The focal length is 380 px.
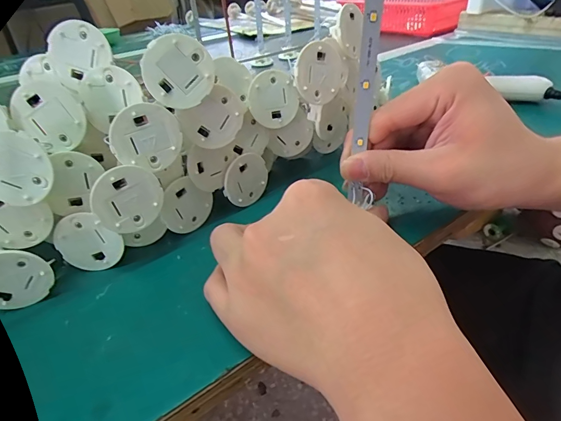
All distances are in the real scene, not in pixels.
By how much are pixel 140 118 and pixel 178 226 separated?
0.076 meters

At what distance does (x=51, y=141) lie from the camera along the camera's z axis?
0.212 meters

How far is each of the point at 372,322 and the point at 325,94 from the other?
0.539 ft

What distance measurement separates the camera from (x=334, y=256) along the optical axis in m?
0.150

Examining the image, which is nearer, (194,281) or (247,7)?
(194,281)

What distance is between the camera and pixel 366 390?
0.441 feet

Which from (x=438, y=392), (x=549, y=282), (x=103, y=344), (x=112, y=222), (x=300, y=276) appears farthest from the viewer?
(x=549, y=282)

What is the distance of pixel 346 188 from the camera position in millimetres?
242

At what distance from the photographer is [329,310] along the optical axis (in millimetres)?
147

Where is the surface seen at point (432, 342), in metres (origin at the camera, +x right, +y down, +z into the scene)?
(0.053, 0.046, 0.132)

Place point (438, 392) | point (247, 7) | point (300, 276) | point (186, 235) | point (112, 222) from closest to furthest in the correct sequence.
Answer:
1. point (438, 392)
2. point (300, 276)
3. point (112, 222)
4. point (186, 235)
5. point (247, 7)

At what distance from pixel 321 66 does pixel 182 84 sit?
9.1 centimetres

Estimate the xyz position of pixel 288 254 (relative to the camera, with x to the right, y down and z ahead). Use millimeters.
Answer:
(3, 18, 157)

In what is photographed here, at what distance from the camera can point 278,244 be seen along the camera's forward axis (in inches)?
6.29

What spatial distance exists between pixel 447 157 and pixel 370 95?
168 millimetres

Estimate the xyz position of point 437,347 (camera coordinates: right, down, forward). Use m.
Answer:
(0.055, 0.048, 0.131)

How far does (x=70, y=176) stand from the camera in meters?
0.218

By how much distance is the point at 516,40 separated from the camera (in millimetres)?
639

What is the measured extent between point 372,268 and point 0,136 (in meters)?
0.187

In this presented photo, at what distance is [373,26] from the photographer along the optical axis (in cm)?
19.1

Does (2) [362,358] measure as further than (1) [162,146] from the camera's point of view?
No

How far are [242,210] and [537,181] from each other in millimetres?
183
